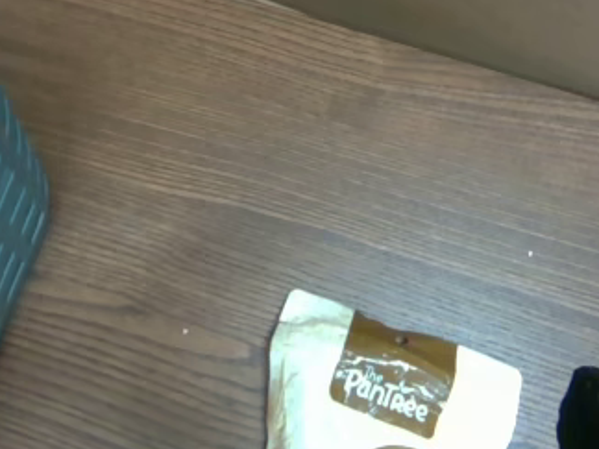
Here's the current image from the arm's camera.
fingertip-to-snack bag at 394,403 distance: 29.0 cm
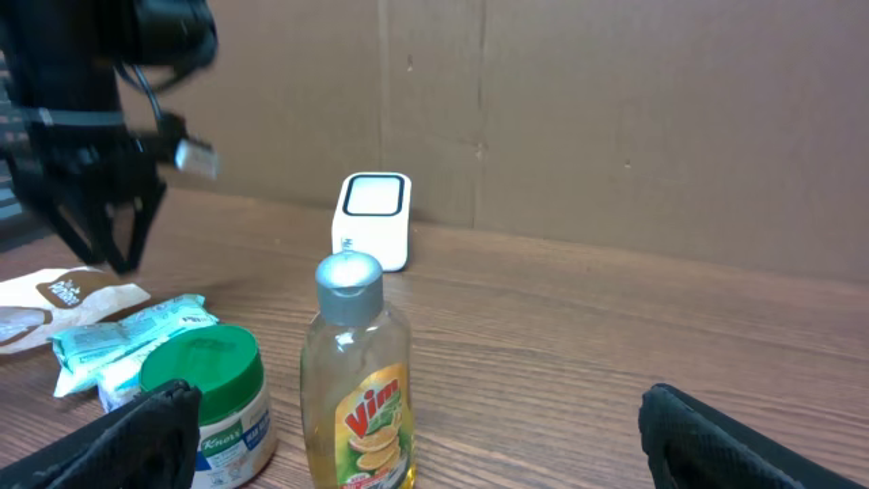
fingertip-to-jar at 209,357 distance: 21.6 cm
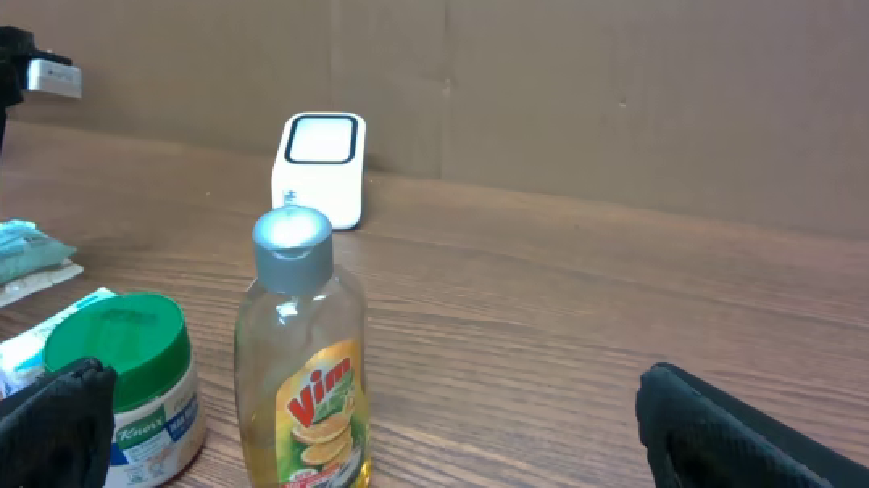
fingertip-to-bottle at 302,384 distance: 12.8 cm
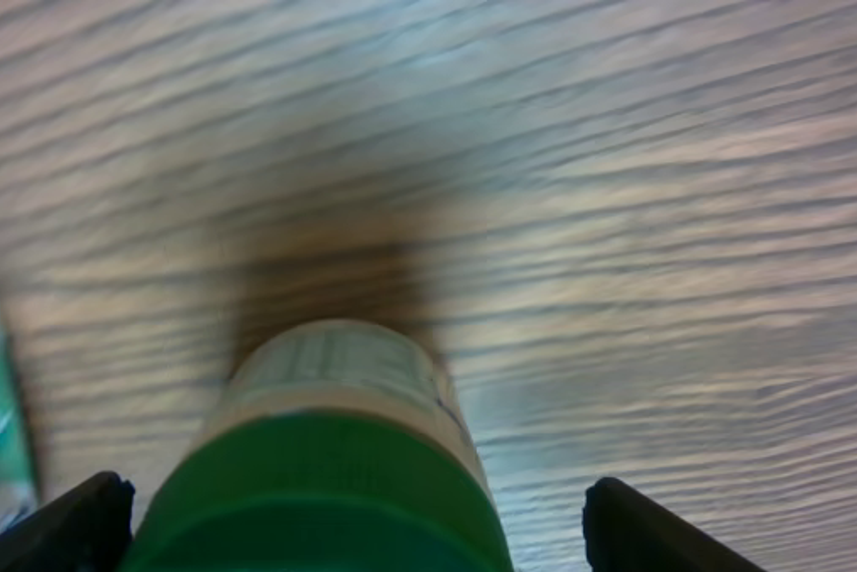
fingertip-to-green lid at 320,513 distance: 2.6 cm
